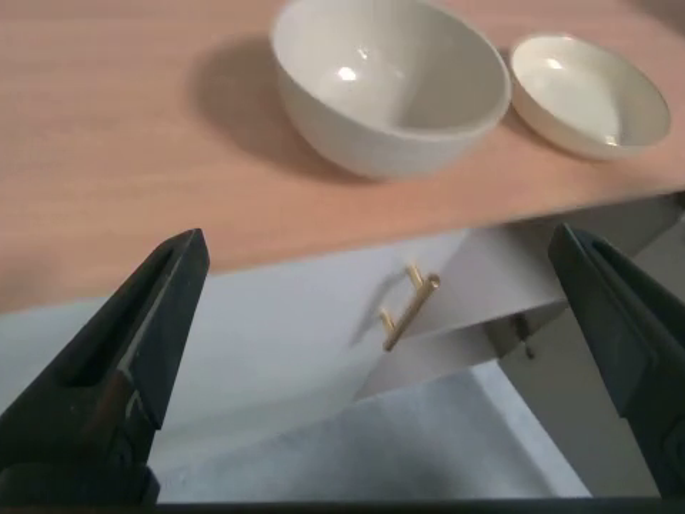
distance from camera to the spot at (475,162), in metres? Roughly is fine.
0.30 m.

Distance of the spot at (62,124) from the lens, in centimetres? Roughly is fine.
24 cm.

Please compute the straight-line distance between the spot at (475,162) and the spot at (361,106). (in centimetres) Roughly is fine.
8 cm.

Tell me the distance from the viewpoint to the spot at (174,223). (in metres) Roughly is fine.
0.22 m.

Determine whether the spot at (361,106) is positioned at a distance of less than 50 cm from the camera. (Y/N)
Y.

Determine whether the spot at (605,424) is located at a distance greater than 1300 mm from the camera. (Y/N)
N.

